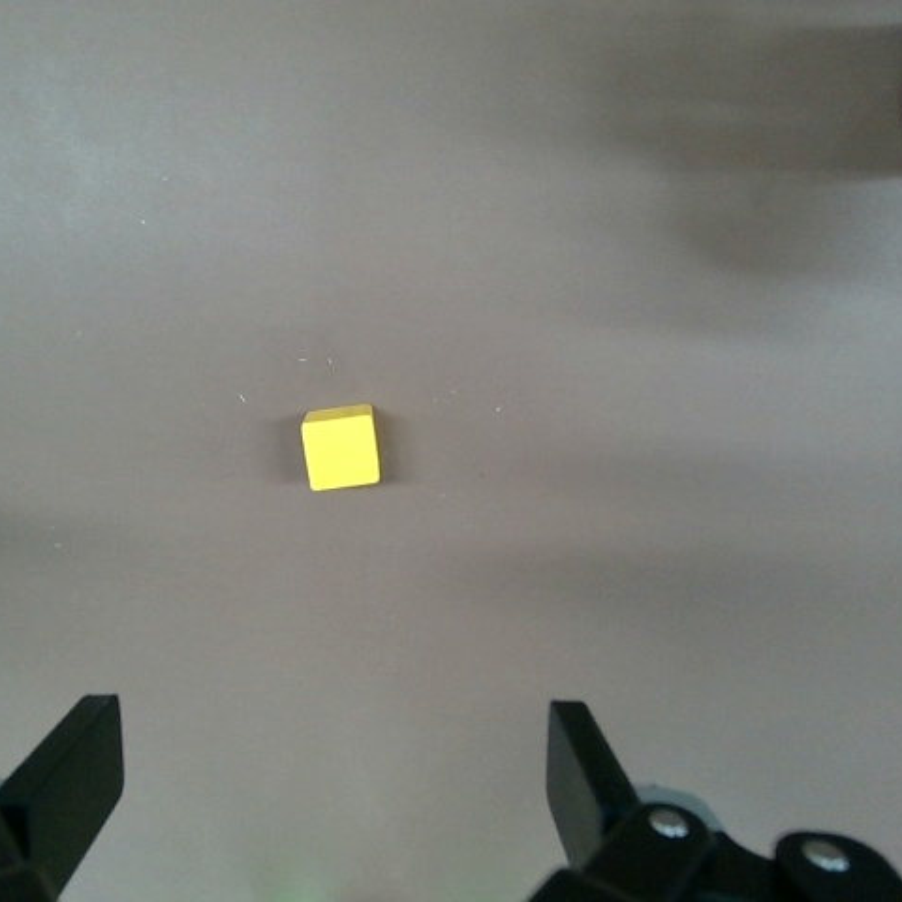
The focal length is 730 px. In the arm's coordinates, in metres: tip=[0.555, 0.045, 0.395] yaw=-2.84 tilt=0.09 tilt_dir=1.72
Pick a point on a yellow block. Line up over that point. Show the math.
Yellow block: pixel (337, 433)
Where the gripper would land: (375, 437)
Error right in the image ≈ -0.026 m
Error up in the image ≈ 0.004 m
Image right, in the arm's axes = (cos(yaw), sin(yaw)) = (cos(-2.84), sin(-2.84)) = (-0.955, -0.297)
Image up, in the arm's axes = (-sin(yaw), cos(yaw)) = (0.297, -0.955)
Move = error right × image right + error up × image up = -0.026 × (-0.955, -0.297) + 0.004 × (0.297, -0.955) = (0.026, 0.004) m
Target = tip + move = (0.555, 0.045) + (0.026, 0.004) = (0.581, 0.049) m
Length of the move = √(0.026² + 0.004²) = 0.026 m
Already lined up (within 0.02 m)? 0.026 ≥ 0.02, so no
